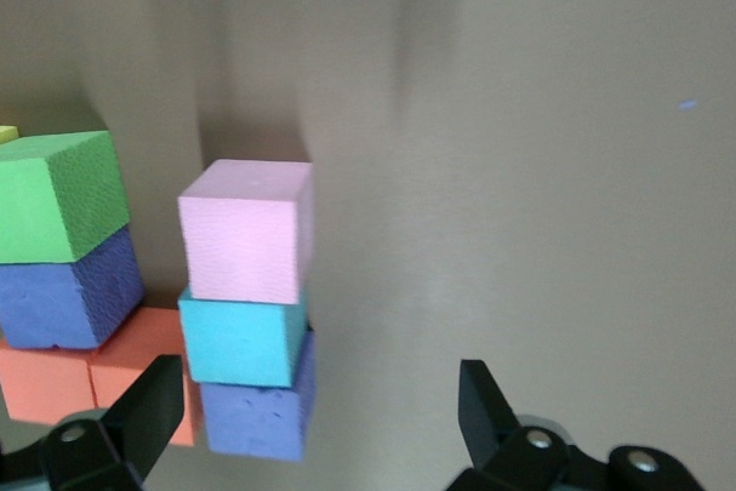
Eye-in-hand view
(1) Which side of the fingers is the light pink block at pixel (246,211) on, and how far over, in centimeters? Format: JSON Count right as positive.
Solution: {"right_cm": -4.1}
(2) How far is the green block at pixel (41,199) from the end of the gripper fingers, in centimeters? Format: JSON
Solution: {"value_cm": 18.3}
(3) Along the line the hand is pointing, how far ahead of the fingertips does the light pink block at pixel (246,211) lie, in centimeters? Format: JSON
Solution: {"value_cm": 6.8}
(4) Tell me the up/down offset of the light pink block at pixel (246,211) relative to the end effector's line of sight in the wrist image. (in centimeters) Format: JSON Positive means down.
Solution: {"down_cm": -5.3}
